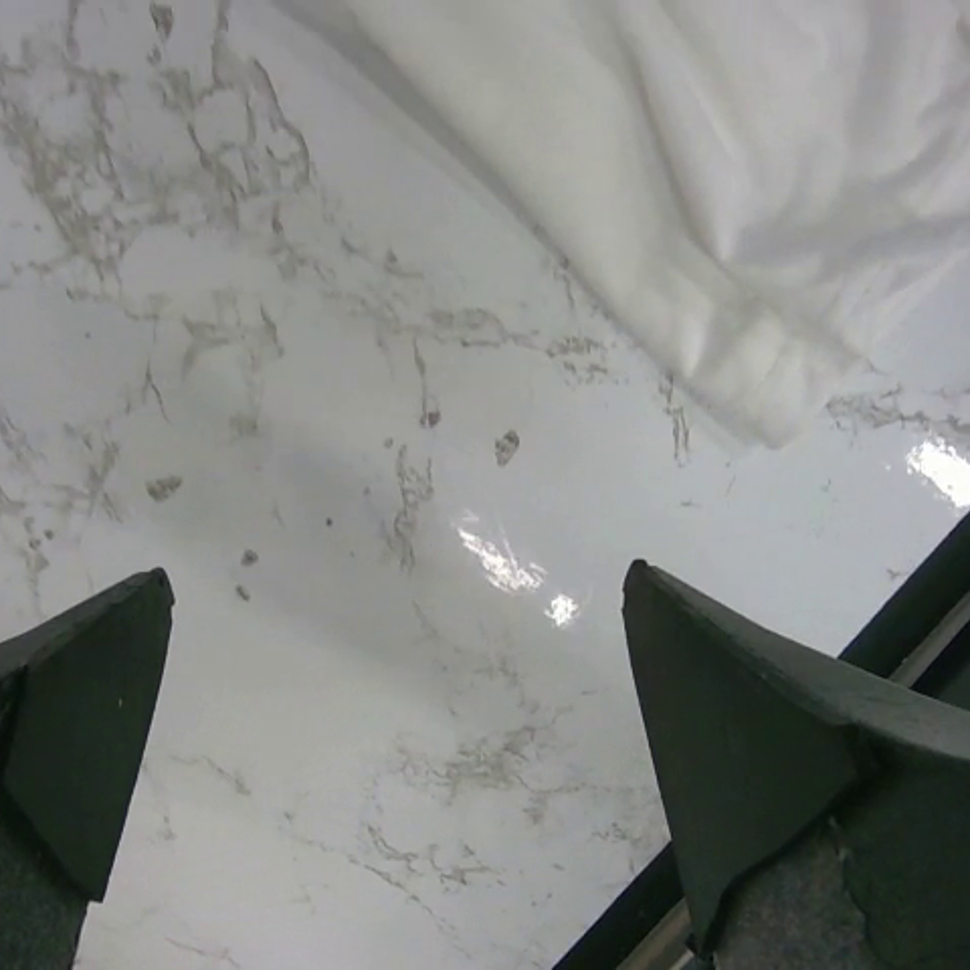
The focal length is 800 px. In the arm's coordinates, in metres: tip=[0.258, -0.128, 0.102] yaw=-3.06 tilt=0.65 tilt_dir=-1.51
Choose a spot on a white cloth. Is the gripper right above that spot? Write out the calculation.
White cloth: pixel (760, 172)
Going straight down, the gripper lands at: (390, 476)
Gap right in the picture ~ 0.106 m
Gap up in the picture ~ 0.088 m
Picture right, in the arm's axes = (cos(yaw), sin(yaw)) = (cos(-3.06), sin(-3.06)) = (-0.997, -0.082)
Picture up, in the arm's axes = (-sin(yaw), cos(yaw)) = (0.082, -0.997)
Move = gap right * picture right + gap up * picture up = 0.106 * (-0.997, -0.082) + 0.088 * (0.082, -0.997) = (-0.098, -0.096) m
Target = tip + move = (0.258, -0.128) + (-0.098, -0.096) = (0.160, -0.224) m
Distance to move = sqrt((-0.098)**2 + (-0.096)**2) = 0.137 m
Lined up (within 0.02 m)? 0.137 >= 0.02, so no
